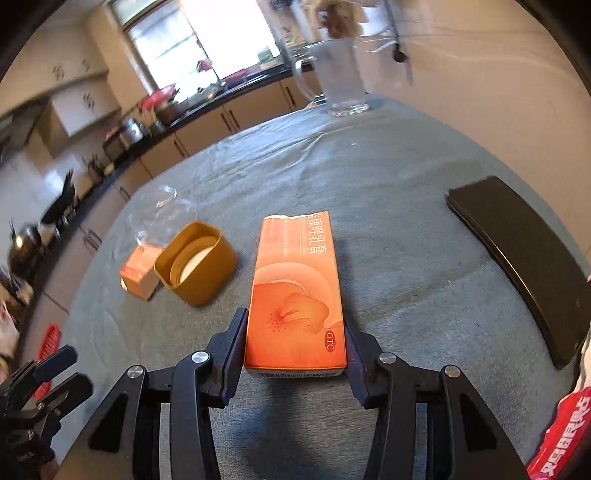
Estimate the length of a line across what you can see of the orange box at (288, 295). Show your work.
Physical size ~ 4.5 cm
Edges: (251, 297), (339, 293)
Apparent size = sqrt((339 - 251)**2 + (297 - 293)**2) = 88 px
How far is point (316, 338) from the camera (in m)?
0.098
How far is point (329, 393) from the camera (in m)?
0.101
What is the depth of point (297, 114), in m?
0.431
